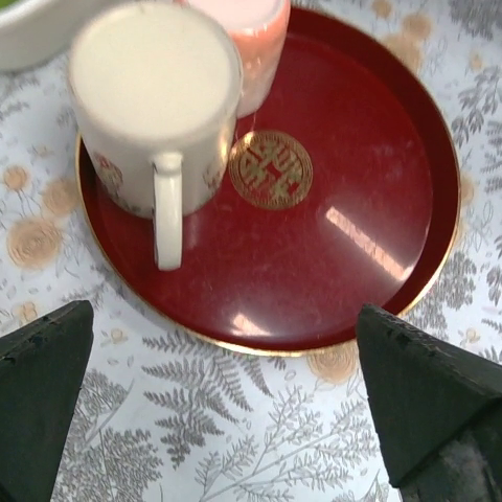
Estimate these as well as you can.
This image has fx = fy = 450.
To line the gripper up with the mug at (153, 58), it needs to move 4cm left.
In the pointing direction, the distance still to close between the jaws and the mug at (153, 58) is 17cm.
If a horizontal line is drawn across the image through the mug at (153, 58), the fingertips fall below it.
